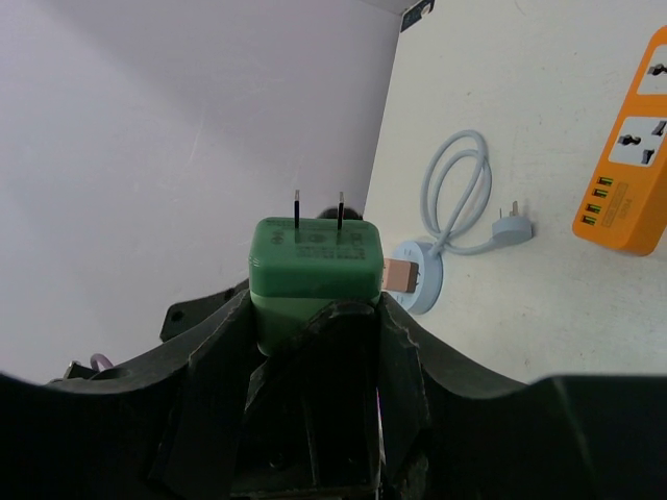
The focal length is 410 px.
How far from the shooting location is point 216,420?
3.69 inches

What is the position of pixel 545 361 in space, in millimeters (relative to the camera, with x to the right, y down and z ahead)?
(193, 97, 370)

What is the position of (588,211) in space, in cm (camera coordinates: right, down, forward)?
(20.1, -3.5, 31.9)

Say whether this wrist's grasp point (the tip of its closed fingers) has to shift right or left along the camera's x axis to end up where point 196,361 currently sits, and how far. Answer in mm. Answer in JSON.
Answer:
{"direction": "left", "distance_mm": 22}

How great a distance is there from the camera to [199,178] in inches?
28.97

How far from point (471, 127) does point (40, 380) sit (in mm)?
810

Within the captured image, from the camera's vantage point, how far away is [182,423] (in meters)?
0.073

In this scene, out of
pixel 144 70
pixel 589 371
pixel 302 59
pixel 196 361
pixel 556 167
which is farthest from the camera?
pixel 302 59

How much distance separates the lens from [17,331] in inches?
26.80

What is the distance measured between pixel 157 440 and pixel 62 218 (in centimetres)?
74.8

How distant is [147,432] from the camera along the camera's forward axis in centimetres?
6.0

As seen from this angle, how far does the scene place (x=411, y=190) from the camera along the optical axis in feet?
2.103

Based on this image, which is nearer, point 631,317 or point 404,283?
point 631,317

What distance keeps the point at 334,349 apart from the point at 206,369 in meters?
0.047

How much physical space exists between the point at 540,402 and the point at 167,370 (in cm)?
6.5

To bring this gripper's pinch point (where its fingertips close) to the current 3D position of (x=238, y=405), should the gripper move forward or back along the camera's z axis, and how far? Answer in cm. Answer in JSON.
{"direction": "back", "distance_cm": 3.5}

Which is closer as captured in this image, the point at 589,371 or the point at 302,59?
the point at 589,371

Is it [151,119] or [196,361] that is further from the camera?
[151,119]

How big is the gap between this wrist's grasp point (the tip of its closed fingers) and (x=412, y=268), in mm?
400

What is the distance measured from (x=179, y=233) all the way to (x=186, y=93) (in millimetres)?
246

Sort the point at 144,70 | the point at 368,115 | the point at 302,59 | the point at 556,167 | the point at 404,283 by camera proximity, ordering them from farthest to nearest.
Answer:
the point at 368,115
the point at 302,59
the point at 144,70
the point at 404,283
the point at 556,167

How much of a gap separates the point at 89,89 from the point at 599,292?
0.757 meters

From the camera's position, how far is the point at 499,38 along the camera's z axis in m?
0.496

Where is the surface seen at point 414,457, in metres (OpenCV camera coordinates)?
(0.015, 0.038, 0.076)

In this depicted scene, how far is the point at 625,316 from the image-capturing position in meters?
0.310

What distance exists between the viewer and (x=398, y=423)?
93 mm

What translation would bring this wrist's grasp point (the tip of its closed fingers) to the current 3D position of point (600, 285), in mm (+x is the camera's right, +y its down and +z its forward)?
(226, 8, 184)
